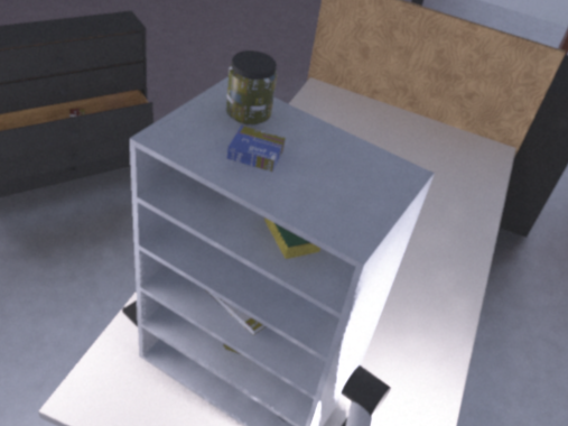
Estimate the distance from the camera to the jar at (251, 88). A rough figure will do. Use a full sentence.
The jar at (251, 88) sits 1.1 meters from the camera.
Estimate the distance from the camera to the box at (255, 148). A rough figure will do. Use a full sentence.
The box at (255, 148) sits 1.1 meters from the camera.
Estimate the distance from the camera to the spot at pixel (155, 376). A rough figure will do. Use a full sentence.
The spot at pixel (155, 376) sits 1.5 meters from the camera.
Estimate the distance from the camera to the spot at pixel (182, 323). A rough figure will do. Use a full sentence.
The spot at pixel (182, 323) sits 1.4 meters from the camera.
Estimate the distance from the camera to the spot at pixel (538, 55). A rough figure will do. Use a full sentence.
The spot at pixel (538, 55) sits 2.2 meters from the camera.
Estimate the distance from the camera to the spot at pixel (96, 278). A rough figure will do. Use a full sentence.
The spot at pixel (96, 278) sits 2.5 meters from the camera.
